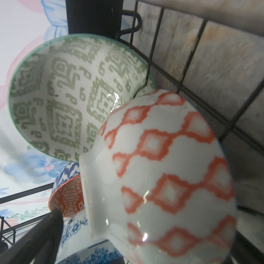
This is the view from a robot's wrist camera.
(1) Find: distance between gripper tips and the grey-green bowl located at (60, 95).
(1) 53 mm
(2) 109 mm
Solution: (2)
